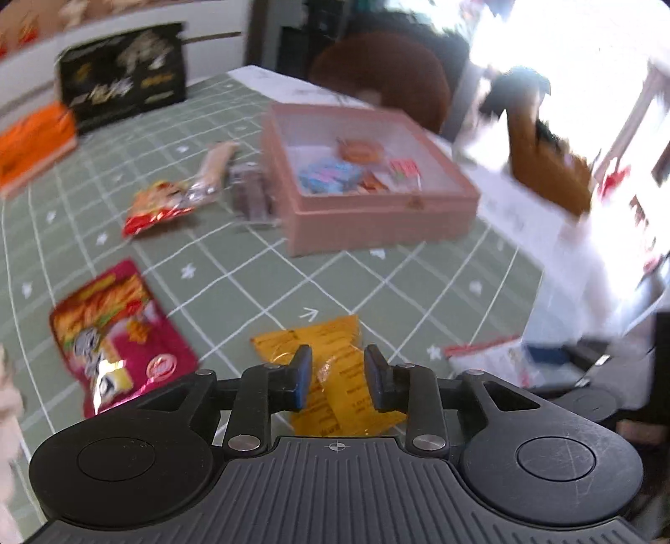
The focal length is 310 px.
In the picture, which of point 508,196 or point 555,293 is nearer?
point 555,293

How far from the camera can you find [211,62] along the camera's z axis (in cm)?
107.8

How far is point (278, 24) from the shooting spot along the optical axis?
2153mm

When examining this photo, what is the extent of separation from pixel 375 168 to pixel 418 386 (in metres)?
0.348

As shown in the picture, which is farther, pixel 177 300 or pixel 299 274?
pixel 299 274

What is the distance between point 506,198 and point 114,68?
664 millimetres

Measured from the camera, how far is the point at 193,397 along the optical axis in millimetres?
76

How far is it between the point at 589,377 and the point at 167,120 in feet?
1.951

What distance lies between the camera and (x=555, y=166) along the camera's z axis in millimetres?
1377

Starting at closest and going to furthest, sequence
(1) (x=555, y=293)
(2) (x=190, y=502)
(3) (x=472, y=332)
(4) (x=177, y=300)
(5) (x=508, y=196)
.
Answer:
1. (2) (x=190, y=502)
2. (4) (x=177, y=300)
3. (3) (x=472, y=332)
4. (1) (x=555, y=293)
5. (5) (x=508, y=196)

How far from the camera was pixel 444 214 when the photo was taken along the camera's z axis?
0.297m

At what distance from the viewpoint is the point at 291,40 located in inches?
69.54

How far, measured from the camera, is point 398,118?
39.8 cm

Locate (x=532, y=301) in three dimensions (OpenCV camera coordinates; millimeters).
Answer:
(224, 29, 306)

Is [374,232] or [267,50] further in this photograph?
[267,50]

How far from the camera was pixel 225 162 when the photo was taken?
1.066 ft

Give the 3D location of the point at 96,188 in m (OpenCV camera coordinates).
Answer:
(-0.286, -0.105, 0.283)

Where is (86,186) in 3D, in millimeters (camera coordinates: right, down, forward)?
(-307, -110, 282)

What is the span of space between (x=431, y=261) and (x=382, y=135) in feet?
0.707

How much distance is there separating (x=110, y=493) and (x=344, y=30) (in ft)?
8.373

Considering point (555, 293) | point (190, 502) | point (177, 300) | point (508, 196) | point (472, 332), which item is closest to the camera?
point (190, 502)

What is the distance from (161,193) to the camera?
0.269 m

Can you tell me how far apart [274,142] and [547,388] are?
31.8cm
